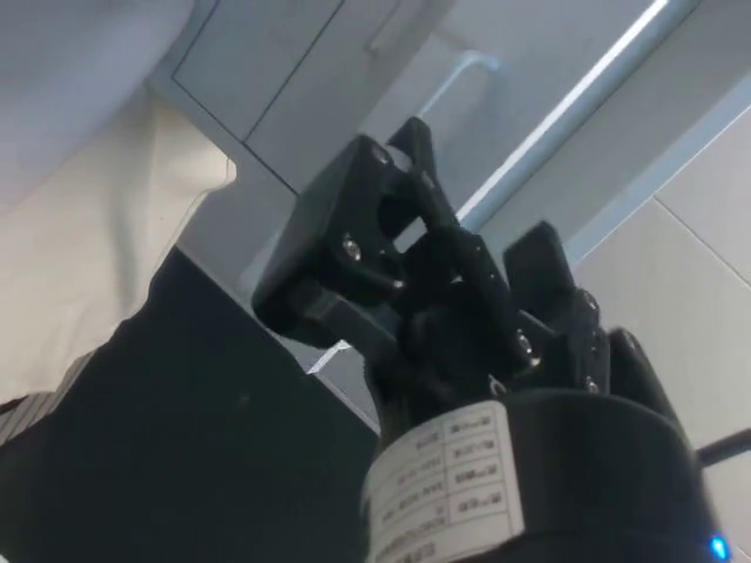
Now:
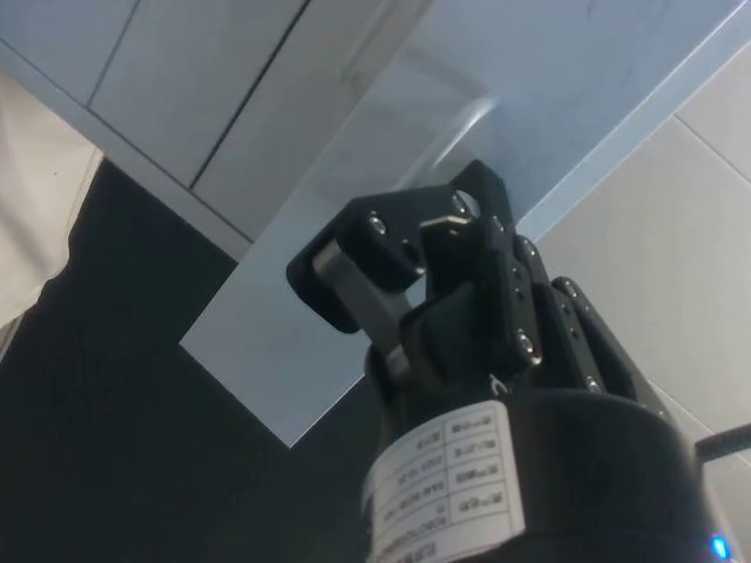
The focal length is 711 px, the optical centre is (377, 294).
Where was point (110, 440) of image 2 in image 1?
[153, 479]
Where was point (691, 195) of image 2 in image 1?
[693, 289]
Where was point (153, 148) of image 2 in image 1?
[289, 175]
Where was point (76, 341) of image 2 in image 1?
[130, 386]
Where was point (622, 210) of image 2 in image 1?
[630, 300]
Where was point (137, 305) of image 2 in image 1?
[185, 359]
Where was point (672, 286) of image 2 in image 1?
[677, 374]
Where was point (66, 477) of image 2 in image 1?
[111, 510]
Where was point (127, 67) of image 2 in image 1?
[280, 113]
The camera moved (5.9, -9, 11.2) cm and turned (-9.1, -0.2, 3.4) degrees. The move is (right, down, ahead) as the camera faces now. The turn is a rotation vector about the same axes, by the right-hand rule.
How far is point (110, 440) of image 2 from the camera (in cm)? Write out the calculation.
Same point in image 1: (153, 479)
Lens distortion: small
With the camera's turn undone = (153, 479) rotated by (9.1, 0.2, -3.4) degrees = (170, 375)
Parallax in y = 375 - 440 = -65 px
Pixels from centre = 375 - 294 = 81 px
Depth = (focal length * move down - pixels from centre * move ahead) / parallax = (711 * (-9) - 81 * 11.2) / (-65) = (-6399 - 907.2) / (-65) = -7306.2 / (-65) = 112.4 cm
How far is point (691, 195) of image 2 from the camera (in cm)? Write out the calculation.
Same point in image 1: (693, 289)
Lens distortion: small
With the camera's turn undone = (693, 289) rotated by (9.1, 0.2, -3.4) degrees = (697, 156)
Parallax in y = 156 - 195 = -39 px
Pixels from centre = 156 - 294 = -138 px
Depth = (focal length * move down - pixels from centre * move ahead) / parallax = (711 * (-9) - (-138) * 11.2) / (-39) = (-6399 - (-1545.6)) / (-39) = -4853.4 / (-39) = 124.4 cm
